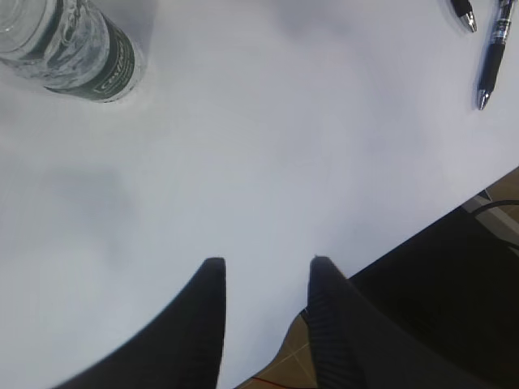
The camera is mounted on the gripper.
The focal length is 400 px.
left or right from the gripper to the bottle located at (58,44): left
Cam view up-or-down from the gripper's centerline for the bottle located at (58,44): up
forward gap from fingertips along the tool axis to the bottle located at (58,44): 121mm
